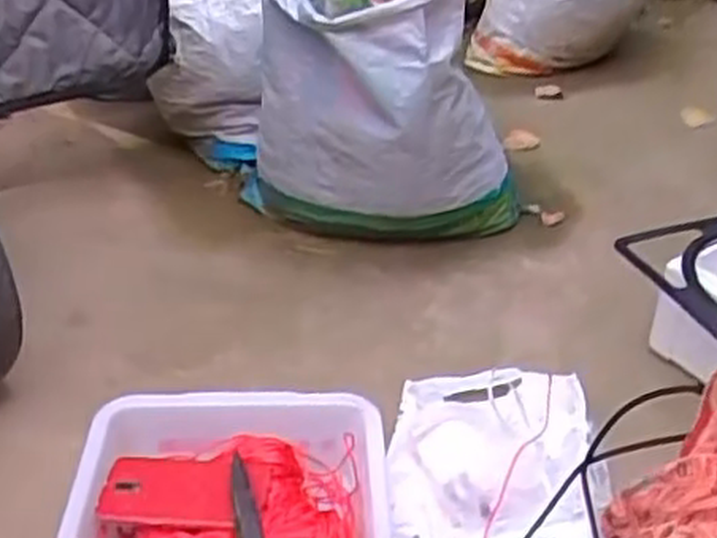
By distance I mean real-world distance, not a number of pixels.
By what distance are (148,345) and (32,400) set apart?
6.52 inches

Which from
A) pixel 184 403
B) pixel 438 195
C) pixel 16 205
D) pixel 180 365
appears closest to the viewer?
pixel 184 403

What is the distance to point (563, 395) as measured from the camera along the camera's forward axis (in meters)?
1.037

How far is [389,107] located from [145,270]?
0.433 meters

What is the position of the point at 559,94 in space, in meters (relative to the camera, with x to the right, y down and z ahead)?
(0.427, -0.371, 1.893)

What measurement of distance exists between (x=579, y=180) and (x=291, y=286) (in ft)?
1.942

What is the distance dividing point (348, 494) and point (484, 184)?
60.6 cm

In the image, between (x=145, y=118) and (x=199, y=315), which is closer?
(x=199, y=315)

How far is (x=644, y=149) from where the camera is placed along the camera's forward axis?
171.5 cm

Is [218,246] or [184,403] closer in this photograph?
[184,403]

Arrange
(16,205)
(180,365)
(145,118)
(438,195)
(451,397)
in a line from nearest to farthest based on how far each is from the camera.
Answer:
1. (451,397)
2. (180,365)
3. (438,195)
4. (16,205)
5. (145,118)

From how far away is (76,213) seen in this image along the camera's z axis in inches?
57.22

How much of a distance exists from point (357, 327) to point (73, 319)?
39.6 cm

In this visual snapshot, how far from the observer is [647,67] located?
201.3cm

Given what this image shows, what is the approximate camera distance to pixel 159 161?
5.398 ft

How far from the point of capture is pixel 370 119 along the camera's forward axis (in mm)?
1246

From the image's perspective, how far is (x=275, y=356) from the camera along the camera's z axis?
1.221 m

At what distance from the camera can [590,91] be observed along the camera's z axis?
74.85 inches

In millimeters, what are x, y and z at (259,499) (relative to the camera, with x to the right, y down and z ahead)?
(-97, 225, 884)

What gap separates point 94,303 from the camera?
1260mm

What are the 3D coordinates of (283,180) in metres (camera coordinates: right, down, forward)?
(-0.117, -0.138, 1.387)

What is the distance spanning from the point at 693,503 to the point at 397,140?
37.63 inches

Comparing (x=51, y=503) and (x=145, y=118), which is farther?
(x=145, y=118)
